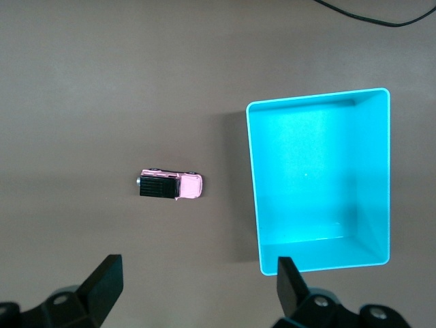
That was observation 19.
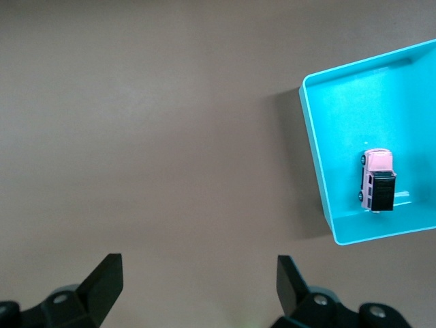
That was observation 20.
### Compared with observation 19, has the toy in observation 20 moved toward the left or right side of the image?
Right

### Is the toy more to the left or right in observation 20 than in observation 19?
Right

